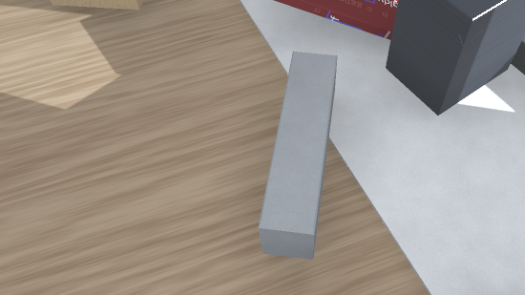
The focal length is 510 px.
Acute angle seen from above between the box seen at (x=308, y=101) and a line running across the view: 80 deg
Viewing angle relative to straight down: 33 deg
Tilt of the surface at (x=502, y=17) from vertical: 0 deg
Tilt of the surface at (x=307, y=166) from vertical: 90 deg
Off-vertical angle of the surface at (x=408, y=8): 0 deg
